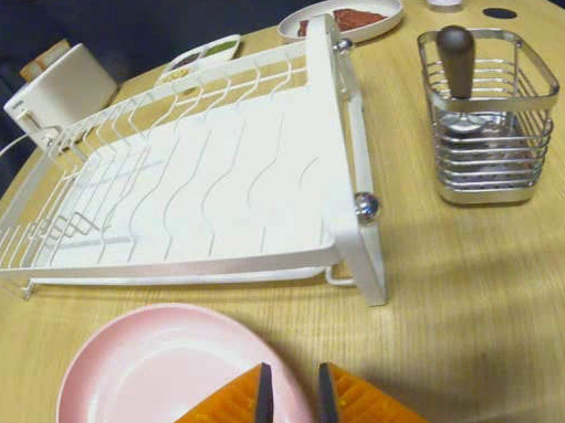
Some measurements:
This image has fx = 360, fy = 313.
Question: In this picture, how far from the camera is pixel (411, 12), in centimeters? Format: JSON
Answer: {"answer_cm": 45.0}

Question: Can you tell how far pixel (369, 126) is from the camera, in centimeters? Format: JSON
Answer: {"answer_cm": 29.4}

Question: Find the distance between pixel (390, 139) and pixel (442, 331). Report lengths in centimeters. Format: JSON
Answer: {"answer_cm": 17.4}

